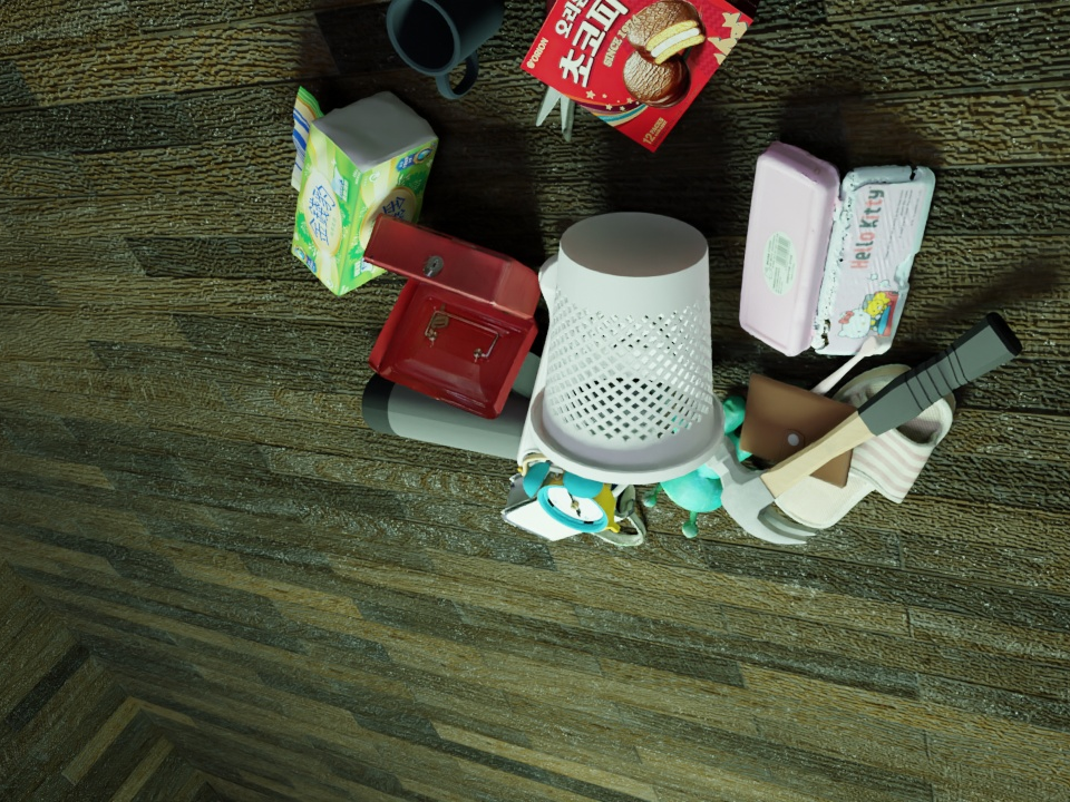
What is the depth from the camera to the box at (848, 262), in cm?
88.5
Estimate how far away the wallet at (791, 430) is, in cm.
101.4
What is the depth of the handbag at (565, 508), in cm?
128.3
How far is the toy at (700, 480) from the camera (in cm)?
112.6
